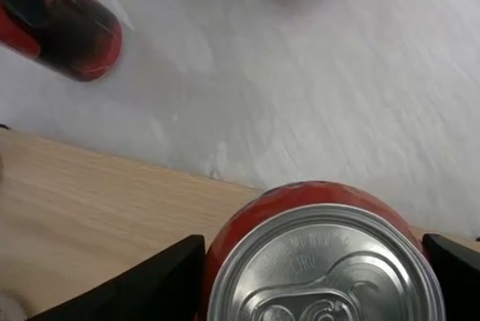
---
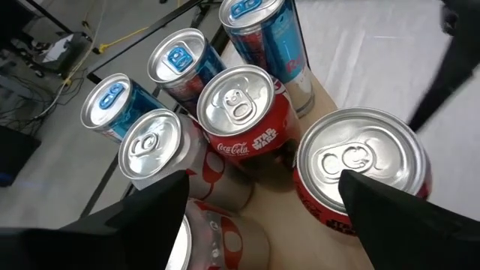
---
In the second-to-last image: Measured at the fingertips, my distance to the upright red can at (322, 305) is 3.0cm.
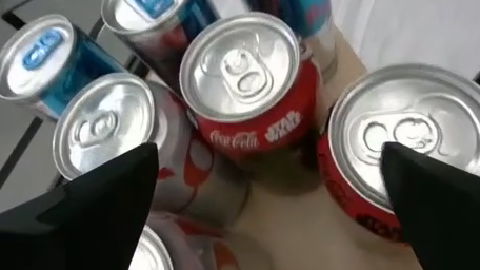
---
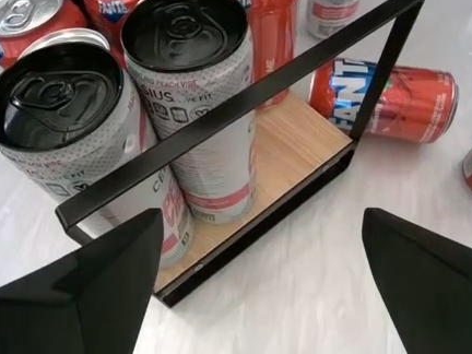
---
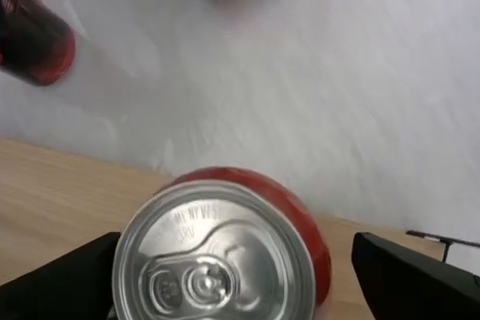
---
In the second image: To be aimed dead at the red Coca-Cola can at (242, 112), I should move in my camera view up.
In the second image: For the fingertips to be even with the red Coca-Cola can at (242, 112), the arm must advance 4.4cm.
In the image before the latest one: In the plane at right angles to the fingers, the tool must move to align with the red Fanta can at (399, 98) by 13.4cm to the right and 0.3cm up.
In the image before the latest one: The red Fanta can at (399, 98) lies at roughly 29.6cm from the camera.
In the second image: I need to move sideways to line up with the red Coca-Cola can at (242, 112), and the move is 1.0cm to the left.
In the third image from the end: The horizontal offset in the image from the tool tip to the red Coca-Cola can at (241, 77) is 0.8cm to the left.
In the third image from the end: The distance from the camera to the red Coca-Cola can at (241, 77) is 13.6cm.
